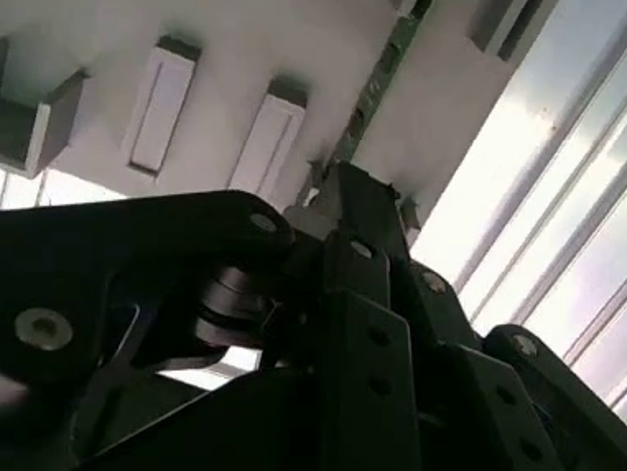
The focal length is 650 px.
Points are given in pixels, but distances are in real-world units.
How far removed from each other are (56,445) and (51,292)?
18 mm

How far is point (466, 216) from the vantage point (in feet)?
1.007

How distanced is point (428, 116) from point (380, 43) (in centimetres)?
3.7

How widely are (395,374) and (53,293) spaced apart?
0.150ft

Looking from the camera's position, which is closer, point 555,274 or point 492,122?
point 492,122

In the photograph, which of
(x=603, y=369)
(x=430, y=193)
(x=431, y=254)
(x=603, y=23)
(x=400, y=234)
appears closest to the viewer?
(x=400, y=234)

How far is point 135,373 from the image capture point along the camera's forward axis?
0.340 feet

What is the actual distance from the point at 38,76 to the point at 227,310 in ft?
0.660

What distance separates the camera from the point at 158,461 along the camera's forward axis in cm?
6.9

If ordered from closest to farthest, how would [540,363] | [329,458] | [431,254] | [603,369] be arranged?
[329,458], [540,363], [431,254], [603,369]

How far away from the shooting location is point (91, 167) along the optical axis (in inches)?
11.40

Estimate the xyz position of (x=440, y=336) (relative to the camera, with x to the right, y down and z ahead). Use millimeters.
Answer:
(22, 17, 112)

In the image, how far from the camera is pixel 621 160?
292 mm

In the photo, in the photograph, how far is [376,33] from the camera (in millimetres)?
259

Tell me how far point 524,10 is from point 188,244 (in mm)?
186

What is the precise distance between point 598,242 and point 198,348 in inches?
10.00

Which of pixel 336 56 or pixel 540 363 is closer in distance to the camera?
pixel 540 363

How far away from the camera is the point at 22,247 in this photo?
84 millimetres

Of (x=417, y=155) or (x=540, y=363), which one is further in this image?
(x=417, y=155)

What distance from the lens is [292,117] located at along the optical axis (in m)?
0.266

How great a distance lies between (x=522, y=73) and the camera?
0.273 metres

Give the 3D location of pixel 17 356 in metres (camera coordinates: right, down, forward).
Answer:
(-0.032, 0.013, 0.070)

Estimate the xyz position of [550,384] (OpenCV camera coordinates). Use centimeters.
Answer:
(4.1, 2.6, 11.3)
